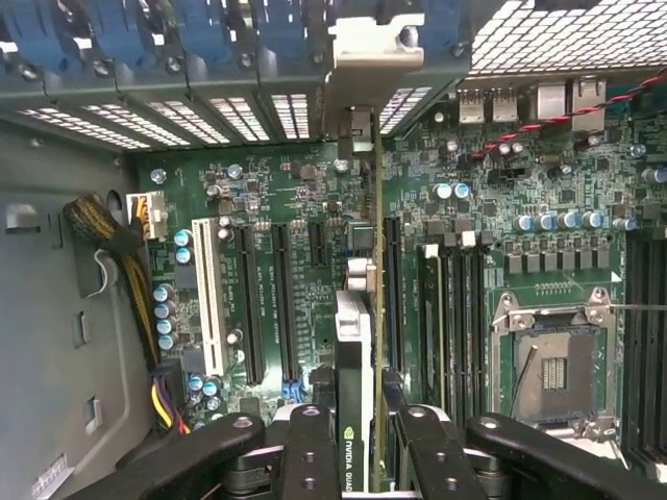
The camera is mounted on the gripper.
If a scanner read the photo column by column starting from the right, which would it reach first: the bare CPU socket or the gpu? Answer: the bare CPU socket
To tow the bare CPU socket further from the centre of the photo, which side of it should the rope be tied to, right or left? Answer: right
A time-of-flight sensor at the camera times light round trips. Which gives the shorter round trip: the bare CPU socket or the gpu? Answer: the gpu
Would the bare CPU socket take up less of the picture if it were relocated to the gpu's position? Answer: no
